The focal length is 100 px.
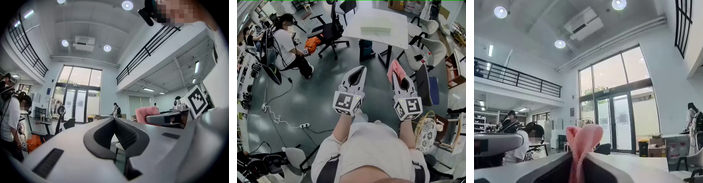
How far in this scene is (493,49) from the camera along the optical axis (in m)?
4.092

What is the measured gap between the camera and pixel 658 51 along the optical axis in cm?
340.1

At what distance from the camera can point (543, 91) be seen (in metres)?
5.018

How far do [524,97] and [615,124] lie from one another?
13.714ft

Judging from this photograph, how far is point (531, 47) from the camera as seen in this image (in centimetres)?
492.1

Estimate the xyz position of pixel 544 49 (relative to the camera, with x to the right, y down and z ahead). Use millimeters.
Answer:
(-2592, -2632, 5509)

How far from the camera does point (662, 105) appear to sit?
2924 mm

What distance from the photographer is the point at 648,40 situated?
3.751m

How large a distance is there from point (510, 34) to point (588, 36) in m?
4.335

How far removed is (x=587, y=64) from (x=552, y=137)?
4.477 m

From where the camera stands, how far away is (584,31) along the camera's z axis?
4.226 m

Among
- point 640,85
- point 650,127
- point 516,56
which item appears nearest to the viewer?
point 650,127

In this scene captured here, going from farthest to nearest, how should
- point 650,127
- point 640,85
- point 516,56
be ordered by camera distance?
point 516,56 → point 640,85 → point 650,127

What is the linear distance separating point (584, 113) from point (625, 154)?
267.4 centimetres

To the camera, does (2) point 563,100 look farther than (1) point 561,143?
Yes

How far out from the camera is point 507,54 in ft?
14.742

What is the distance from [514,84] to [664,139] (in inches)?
242.41

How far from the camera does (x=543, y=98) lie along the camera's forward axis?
15.215 ft

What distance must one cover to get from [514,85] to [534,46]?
113.44 inches

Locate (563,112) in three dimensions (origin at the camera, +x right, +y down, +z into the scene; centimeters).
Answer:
(-139.0, 119.0, 533.6)

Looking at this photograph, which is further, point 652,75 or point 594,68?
point 594,68

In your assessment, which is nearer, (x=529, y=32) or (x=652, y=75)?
(x=652, y=75)

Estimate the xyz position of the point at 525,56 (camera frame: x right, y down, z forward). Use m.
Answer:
(-3.394, -1.991, 4.624)
